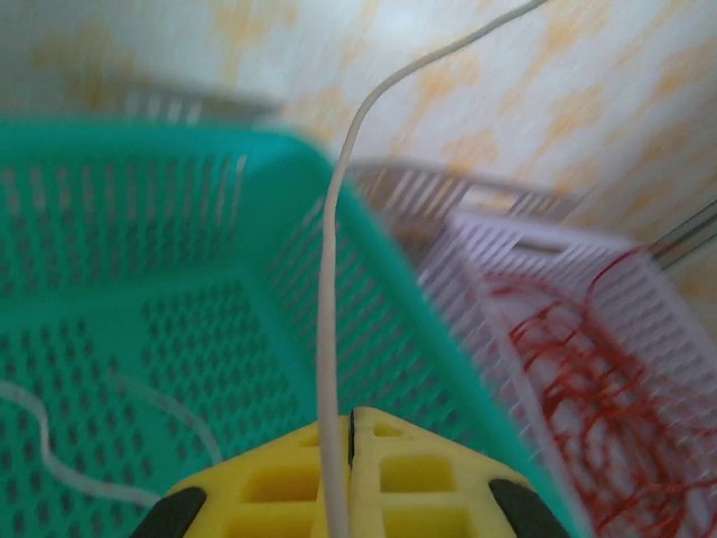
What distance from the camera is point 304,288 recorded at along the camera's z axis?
0.29m

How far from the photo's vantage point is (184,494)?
0.201 ft

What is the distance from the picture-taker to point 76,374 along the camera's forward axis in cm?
23.9

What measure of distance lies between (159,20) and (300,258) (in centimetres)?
15.7

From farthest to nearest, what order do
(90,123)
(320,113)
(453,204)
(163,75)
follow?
(453,204), (320,113), (163,75), (90,123)

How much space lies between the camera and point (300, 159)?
277 millimetres

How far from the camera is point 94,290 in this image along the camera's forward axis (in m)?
0.27

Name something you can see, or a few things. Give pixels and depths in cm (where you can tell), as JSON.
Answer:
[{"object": "lilac basket", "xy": [482, 252], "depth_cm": 39.7}, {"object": "white cable", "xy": [326, 336]}]

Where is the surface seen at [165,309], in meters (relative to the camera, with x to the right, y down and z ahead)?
(-0.121, 0.026, 0.282)

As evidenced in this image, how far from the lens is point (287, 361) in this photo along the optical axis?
11.69 inches

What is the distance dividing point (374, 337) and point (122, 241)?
16.1 cm

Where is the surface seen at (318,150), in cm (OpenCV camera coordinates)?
(-2.2, -7.5, 27.9)

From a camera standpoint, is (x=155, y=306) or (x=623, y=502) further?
(x=623, y=502)

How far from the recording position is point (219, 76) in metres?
0.28

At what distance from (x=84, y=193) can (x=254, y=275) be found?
0.12 metres

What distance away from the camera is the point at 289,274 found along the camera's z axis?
302 mm

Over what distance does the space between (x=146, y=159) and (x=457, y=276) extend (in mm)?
220

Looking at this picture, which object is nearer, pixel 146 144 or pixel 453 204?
pixel 146 144
